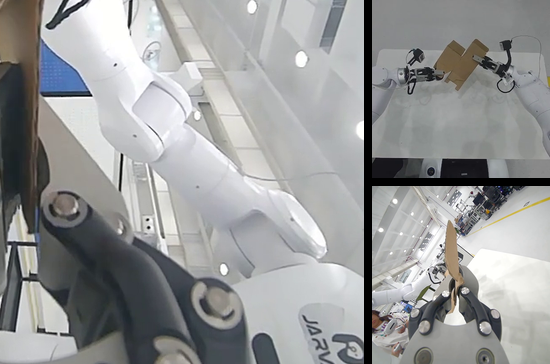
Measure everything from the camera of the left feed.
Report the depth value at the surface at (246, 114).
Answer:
6.15 metres.
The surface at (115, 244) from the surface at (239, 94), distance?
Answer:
6.36 metres.
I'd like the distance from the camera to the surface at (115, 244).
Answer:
0.09 metres.
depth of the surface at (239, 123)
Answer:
6.19 metres.
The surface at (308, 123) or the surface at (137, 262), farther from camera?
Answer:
The surface at (308, 123).
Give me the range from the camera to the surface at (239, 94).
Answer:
6.26 metres.
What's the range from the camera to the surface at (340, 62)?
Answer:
5.02 metres.
